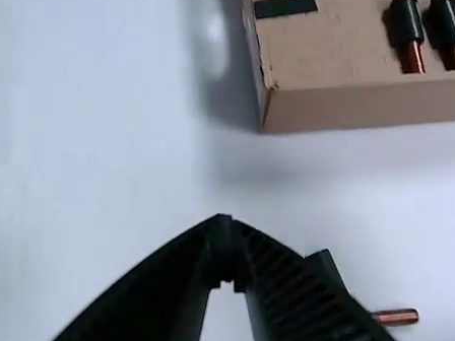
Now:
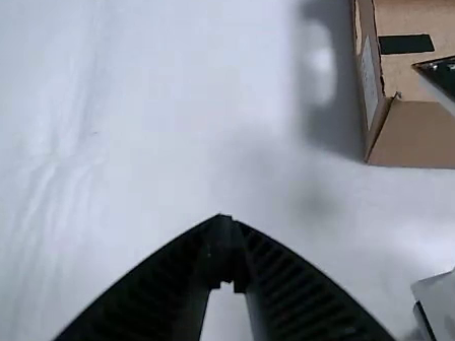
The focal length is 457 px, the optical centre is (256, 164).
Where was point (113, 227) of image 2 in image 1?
[36, 225]
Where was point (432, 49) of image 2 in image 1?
[316, 9]
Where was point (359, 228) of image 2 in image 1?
[258, 193]
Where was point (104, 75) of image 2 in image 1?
out of view
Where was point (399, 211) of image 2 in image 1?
[291, 173]
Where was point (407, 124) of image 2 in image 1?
[289, 104]
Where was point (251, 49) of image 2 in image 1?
[143, 22]
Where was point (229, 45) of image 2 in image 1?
[120, 19]
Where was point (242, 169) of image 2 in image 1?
[150, 152]
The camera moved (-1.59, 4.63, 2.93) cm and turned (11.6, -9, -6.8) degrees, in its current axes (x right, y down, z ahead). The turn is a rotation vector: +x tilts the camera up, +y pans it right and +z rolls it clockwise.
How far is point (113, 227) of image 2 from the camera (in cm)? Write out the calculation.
Same point in image 1: (36, 225)
Lens distortion: small
Without the rotation = (36, 225) rotated by (-11.6, 9, 6.8) degrees = (101, 294)
Disparity in y = 294 − 227 = 67 px
Pixels from centre = 294 − 164 = 130 px
Depth = (focal length × move down − pixels from centre × move ahead) / disparity = (457 × 4.63 − 130 × 2.93) / 67 = (2115.91 − 380.9) / 67 = 1735.01 / 67 = 25.9 cm
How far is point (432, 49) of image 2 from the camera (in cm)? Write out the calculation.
Same point in image 1: (316, 9)
Lens distortion: small
Without the rotation = (316, 9) rotated by (-11.6, 9, 6.8) degrees = (399, 115)
Disparity in y = 115 − 49 = 66 px
Pixels from centre = 115 − 164 = -49 px
Depth = (focal length × move down − pixels from centre × move ahead) / disparity = (457 × 4.63 − (-49) × 2.93) / 66 = (2115.91 − (-143.57)) / 66 = 2259.48 / 66 = 34.2 cm
